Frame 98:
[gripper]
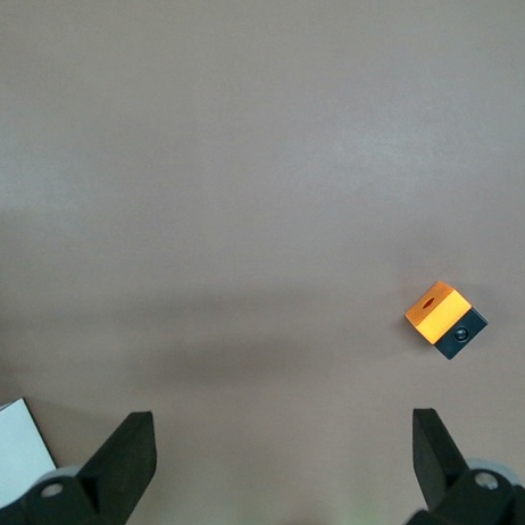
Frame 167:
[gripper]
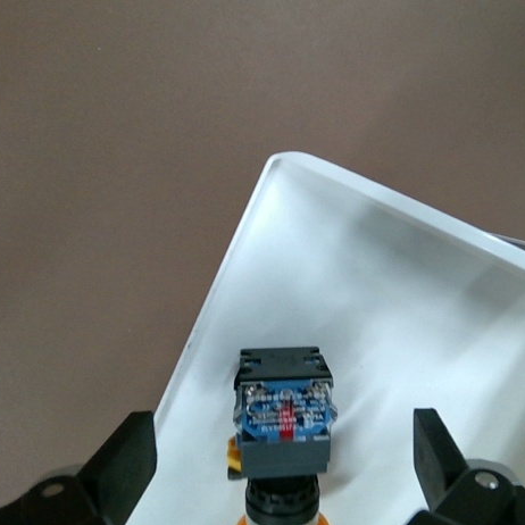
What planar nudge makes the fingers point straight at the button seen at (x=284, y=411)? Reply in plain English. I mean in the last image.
For a straight-on approach to the button seen at (x=284, y=411), shift the end effector 0.1 cm to the right and 0.8 cm up.
